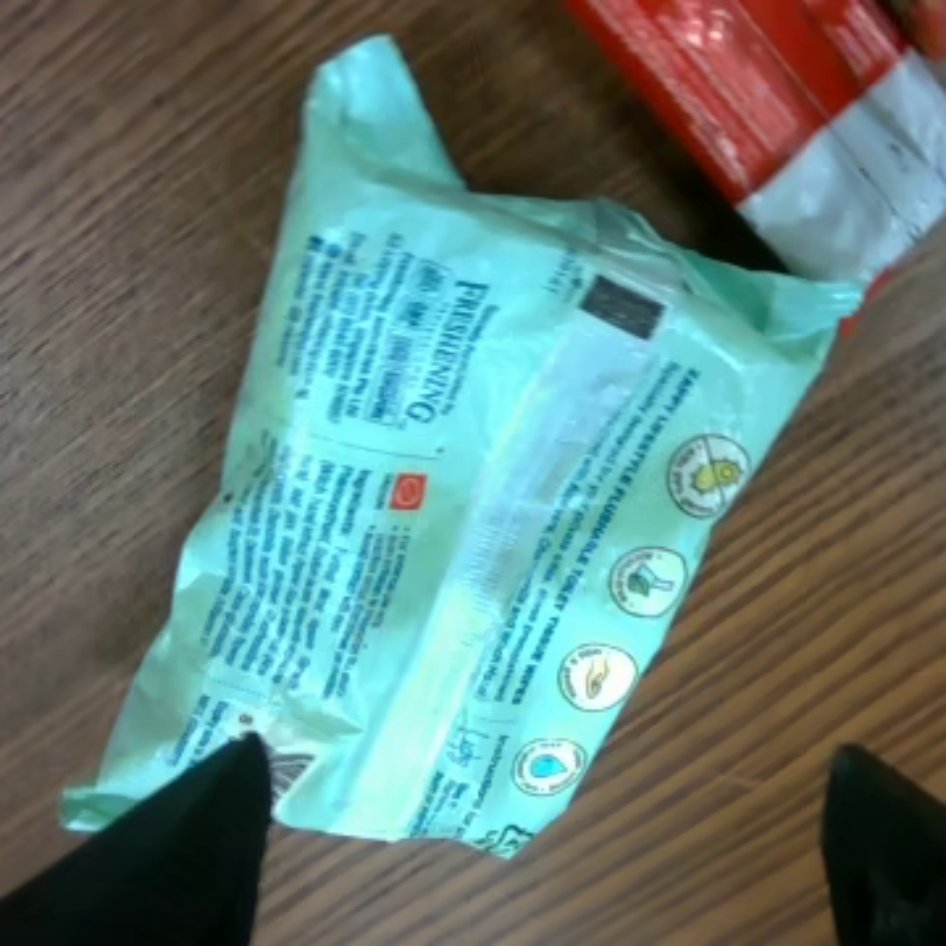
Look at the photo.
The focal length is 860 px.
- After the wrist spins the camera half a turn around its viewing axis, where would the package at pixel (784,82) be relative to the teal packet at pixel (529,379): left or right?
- Left
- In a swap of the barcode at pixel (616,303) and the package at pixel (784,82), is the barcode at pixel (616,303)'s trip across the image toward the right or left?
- Right
